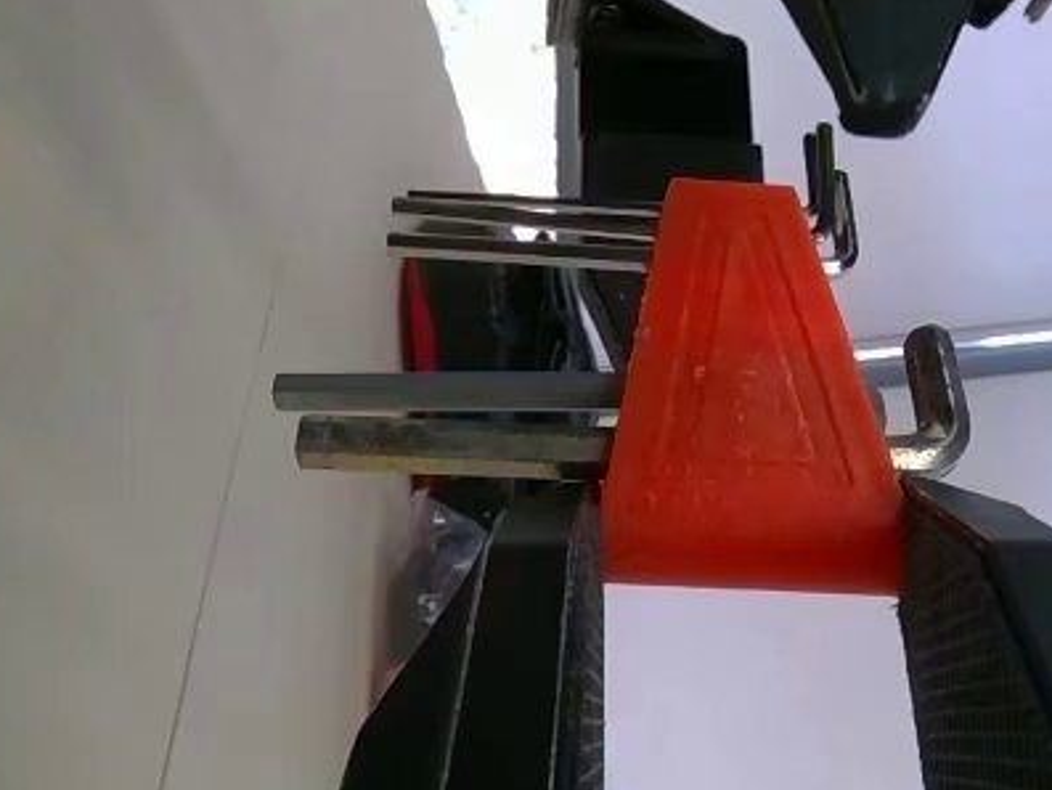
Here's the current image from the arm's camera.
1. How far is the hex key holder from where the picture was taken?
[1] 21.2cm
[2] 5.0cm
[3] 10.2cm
[3]
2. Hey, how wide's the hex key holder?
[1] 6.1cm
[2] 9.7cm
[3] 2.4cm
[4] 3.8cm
[3]
